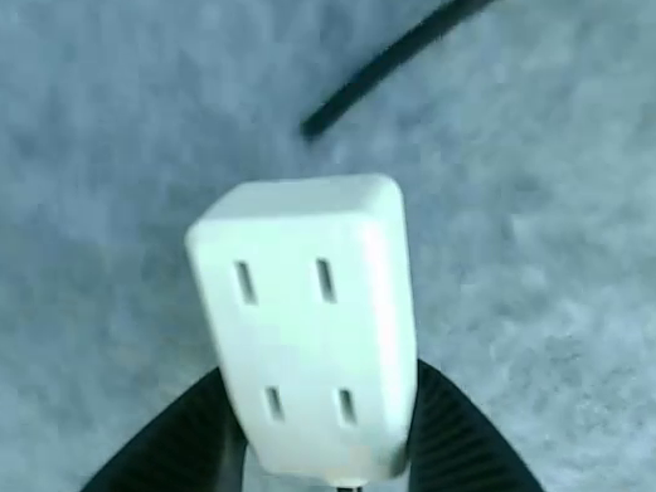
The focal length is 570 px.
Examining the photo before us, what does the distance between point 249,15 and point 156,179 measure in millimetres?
37

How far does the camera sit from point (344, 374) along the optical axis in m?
0.097

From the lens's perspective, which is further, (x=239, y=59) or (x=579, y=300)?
(x=579, y=300)

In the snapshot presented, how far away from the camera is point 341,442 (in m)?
0.104

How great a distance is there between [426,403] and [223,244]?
50 millimetres

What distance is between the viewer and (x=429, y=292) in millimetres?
128

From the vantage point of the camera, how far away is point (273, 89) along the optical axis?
4.20 inches

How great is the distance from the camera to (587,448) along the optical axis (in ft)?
0.497

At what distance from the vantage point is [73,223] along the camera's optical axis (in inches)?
4.77

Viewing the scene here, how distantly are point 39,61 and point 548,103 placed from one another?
3.68 inches

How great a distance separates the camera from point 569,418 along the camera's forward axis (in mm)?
146

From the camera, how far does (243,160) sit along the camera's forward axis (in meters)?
0.114

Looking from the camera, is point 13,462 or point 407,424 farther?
point 13,462

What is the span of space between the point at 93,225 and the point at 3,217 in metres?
0.019

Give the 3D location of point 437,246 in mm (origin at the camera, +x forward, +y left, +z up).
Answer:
(122, -24, 0)

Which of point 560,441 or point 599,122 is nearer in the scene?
point 599,122

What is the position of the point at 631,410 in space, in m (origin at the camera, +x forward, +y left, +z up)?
(0.145, -0.078, -0.042)

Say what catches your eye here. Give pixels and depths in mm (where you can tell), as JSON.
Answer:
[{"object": "black cable", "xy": [421, 37]}, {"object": "white outlet block", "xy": [300, 302], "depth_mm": 91}]
